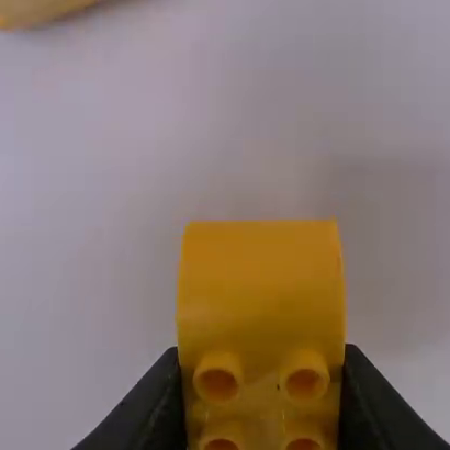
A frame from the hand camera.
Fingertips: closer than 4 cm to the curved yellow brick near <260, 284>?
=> yes
